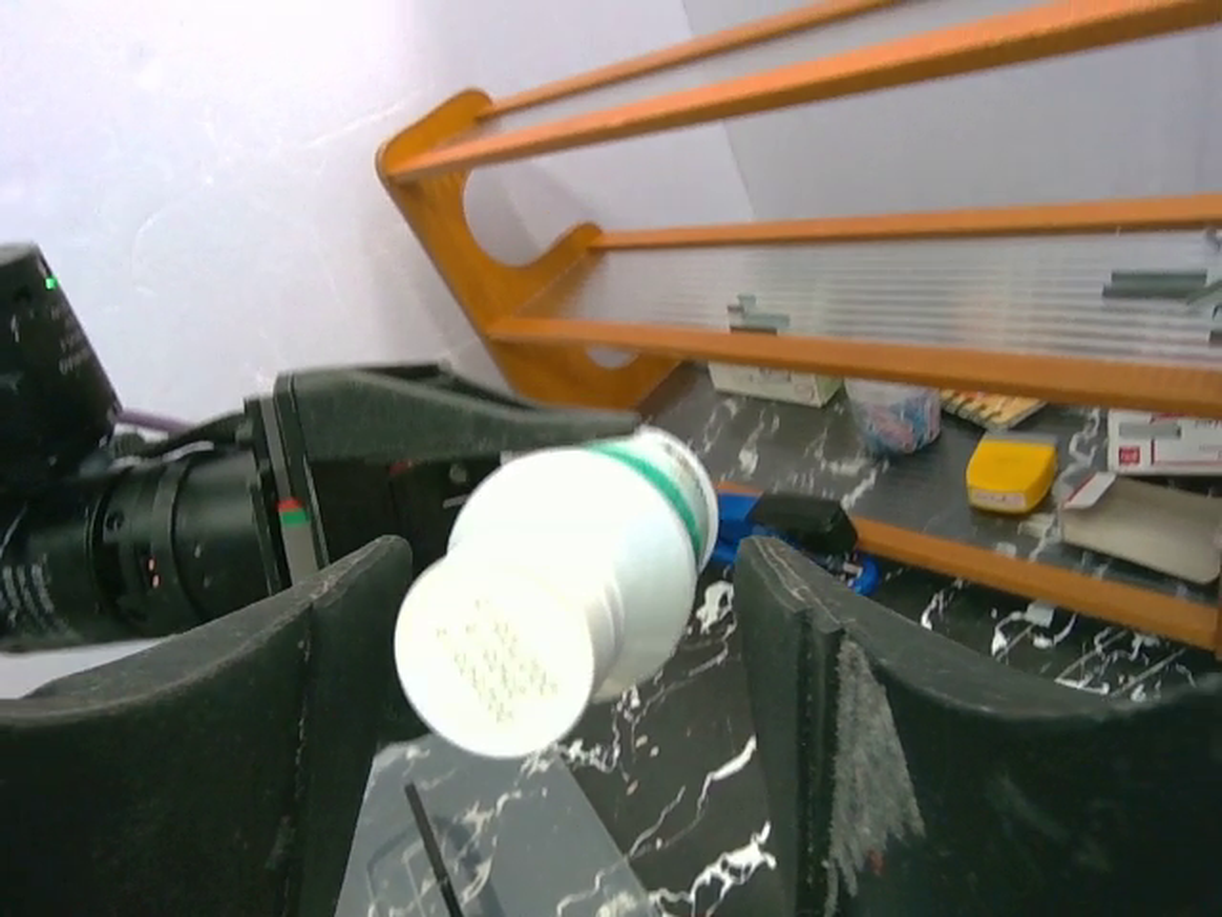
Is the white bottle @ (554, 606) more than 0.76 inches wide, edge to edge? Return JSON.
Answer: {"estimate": true}
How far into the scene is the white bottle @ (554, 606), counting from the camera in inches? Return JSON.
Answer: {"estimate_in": 3.8}
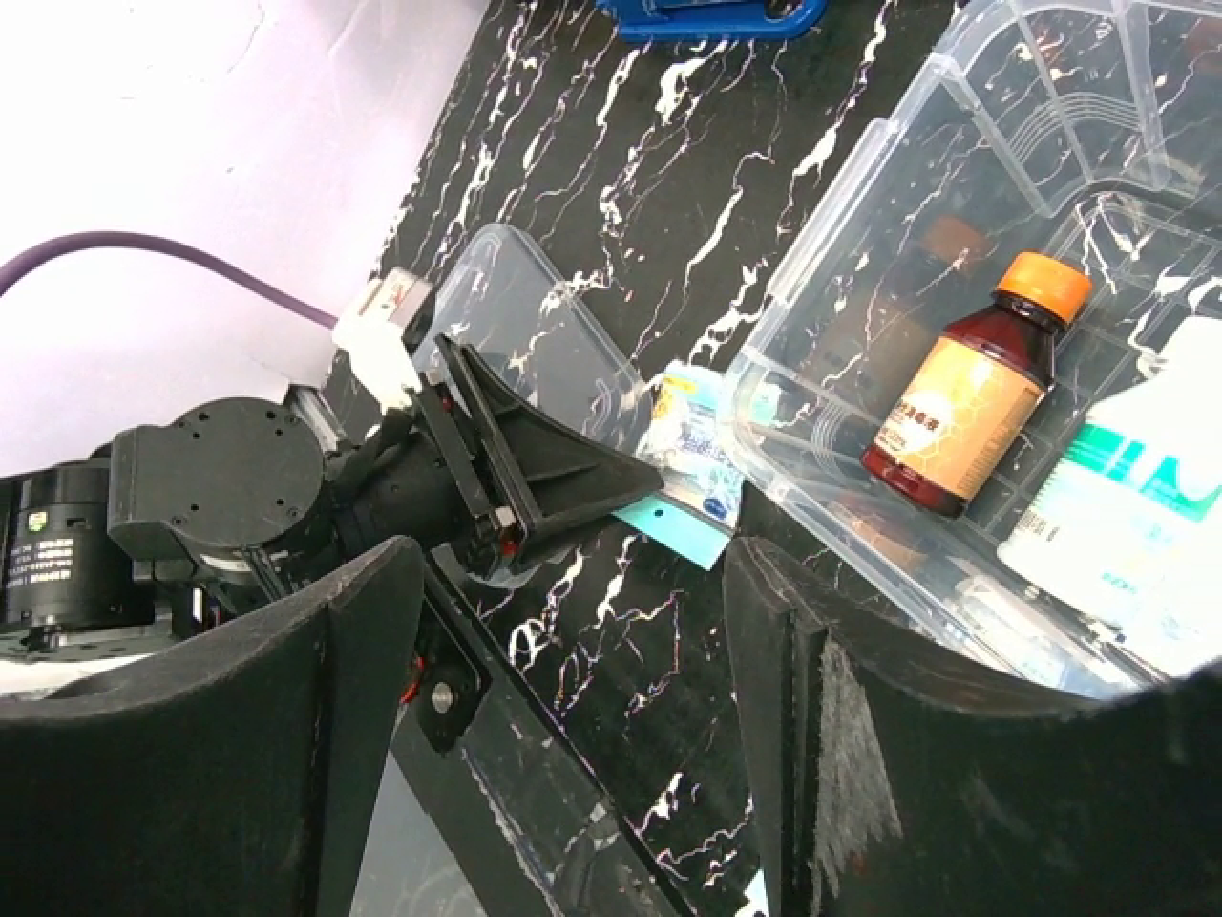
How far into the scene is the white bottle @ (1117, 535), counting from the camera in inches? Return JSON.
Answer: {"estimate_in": 9.2}
